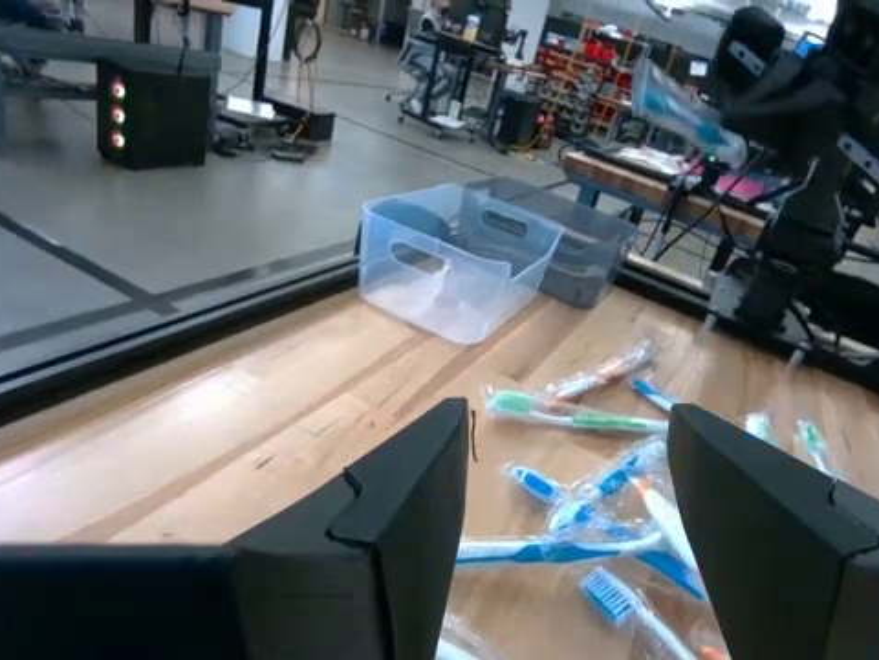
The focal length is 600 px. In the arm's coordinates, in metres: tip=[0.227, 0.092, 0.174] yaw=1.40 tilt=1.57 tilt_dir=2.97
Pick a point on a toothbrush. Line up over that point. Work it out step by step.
Toothbrush: pixel (618, 602)
Spot straight below the gripper: below the picture
Gap right in the picture ~ 0.082 m
Gap up in the picture ~ 0.131 m
Picture right, in the arm's axes = (cos(yaw), sin(yaw)) = (cos(1.40), sin(1.40)) = (0.170, 0.985)
Picture up, in the arm's axes = (-sin(yaw), cos(yaw)) = (-0.985, 0.170)
Move = gap right * picture right + gap up * picture up = 0.082 * (0.170, 0.985) + 0.131 * (-0.985, 0.170) = (-0.115, 0.103) m
Target = tip + move = (0.227, 0.092) + (-0.115, 0.103) = (0.112, 0.195) m
Length of the move = sqrt((-0.115)**2 + 0.103**2) = 0.154 m
Lined up before the move (within 0.02 m)? 0.154 >= 0.02, so no
